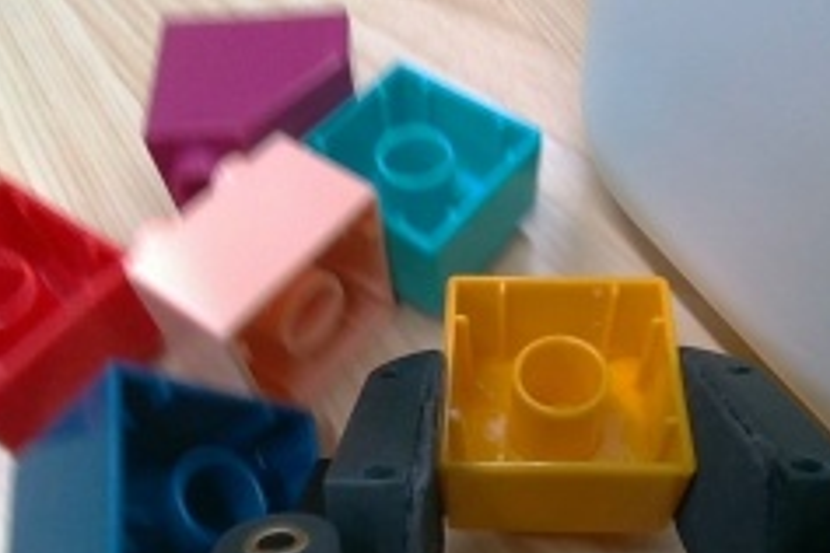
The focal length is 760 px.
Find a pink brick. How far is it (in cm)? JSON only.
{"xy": [264, 260], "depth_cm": 10.4}
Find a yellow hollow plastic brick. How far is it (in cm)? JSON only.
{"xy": [562, 397], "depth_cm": 9.6}
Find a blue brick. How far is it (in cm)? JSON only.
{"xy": [152, 502], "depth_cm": 9.3}
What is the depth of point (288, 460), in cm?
10.4
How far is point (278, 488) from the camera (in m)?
0.103
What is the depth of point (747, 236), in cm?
10.8
